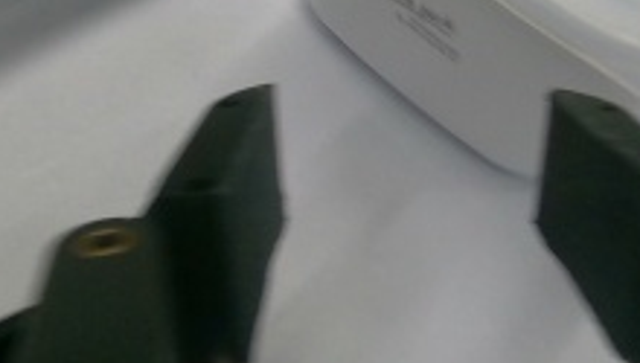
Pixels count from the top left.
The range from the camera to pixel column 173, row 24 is 0.19 m.
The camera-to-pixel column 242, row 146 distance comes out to 0.09 m.
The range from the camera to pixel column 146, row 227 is 0.08 m.
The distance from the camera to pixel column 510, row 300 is 0.16 m.
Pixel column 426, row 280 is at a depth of 0.16 m.
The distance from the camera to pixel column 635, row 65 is 0.12 m.
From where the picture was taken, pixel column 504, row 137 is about 0.16 m away.
